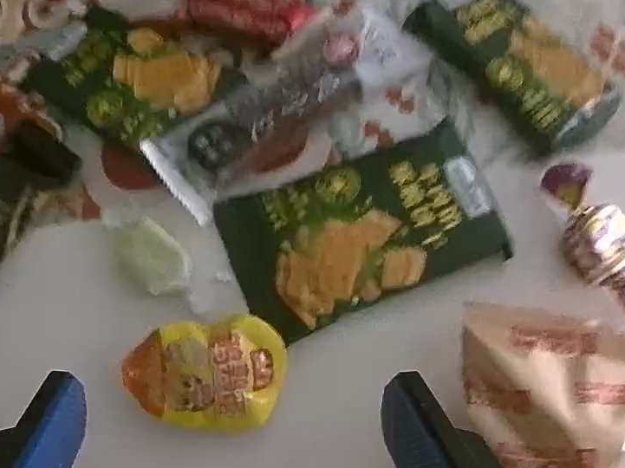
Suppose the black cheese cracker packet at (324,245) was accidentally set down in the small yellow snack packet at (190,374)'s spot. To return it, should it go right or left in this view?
right
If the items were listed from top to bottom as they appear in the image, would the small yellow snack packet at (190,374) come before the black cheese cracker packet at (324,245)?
no
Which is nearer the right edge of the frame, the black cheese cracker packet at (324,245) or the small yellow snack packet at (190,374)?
the black cheese cracker packet
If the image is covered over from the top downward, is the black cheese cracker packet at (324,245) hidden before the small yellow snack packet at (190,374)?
yes
